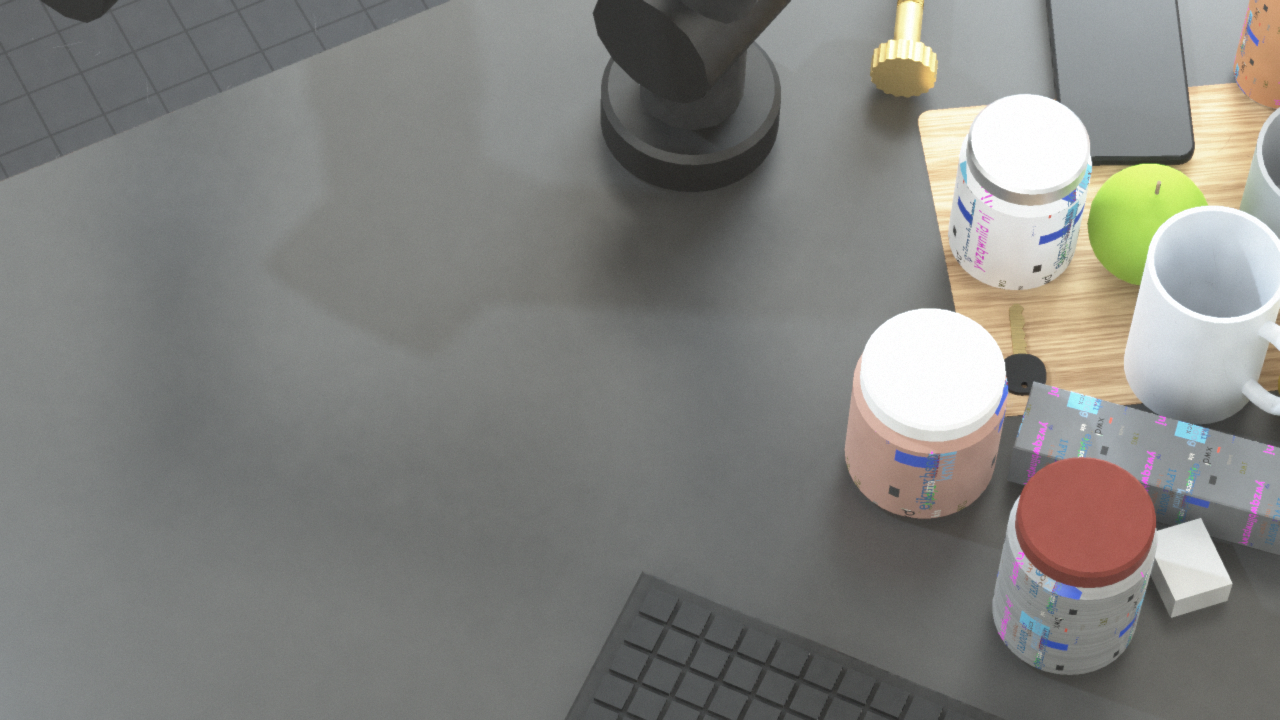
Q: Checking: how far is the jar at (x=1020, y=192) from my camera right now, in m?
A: 2.12
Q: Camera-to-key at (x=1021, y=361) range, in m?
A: 2.17
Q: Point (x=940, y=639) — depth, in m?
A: 2.08
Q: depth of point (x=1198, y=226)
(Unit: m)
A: 2.12
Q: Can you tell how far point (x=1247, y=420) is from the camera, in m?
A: 2.16
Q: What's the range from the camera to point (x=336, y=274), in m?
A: 2.20
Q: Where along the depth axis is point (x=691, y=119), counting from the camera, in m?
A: 2.20
